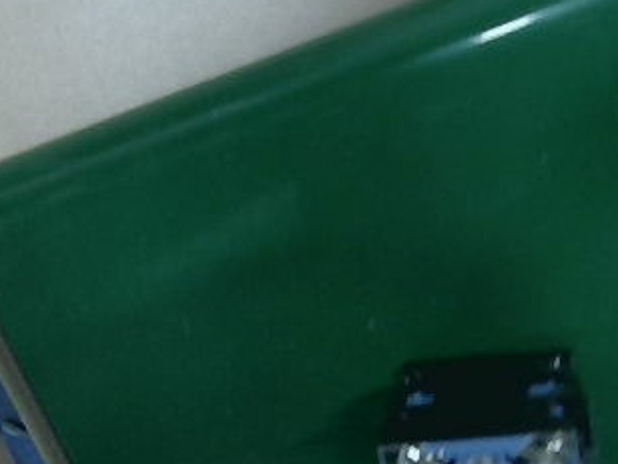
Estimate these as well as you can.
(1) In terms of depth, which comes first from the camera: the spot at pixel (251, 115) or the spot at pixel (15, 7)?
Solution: spot at pixel (251, 115)
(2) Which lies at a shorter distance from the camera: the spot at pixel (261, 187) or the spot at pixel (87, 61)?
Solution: spot at pixel (261, 187)
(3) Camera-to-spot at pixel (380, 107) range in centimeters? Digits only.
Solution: 16.9
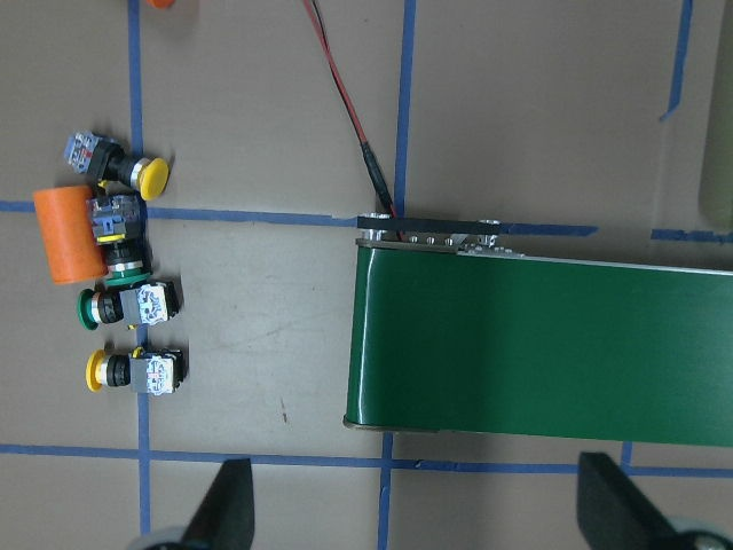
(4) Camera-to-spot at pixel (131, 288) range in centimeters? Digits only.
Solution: 49.5
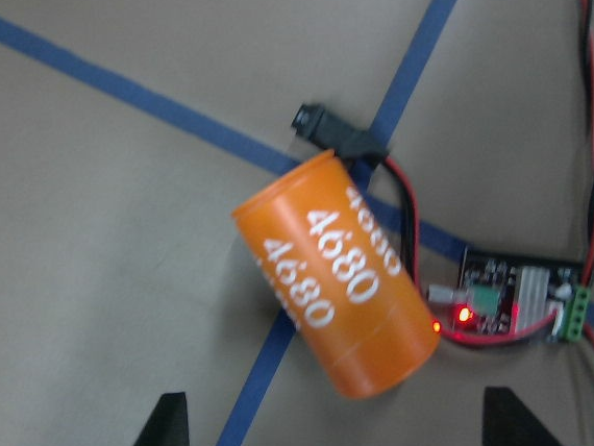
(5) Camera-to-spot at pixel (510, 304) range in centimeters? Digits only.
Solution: 20.8
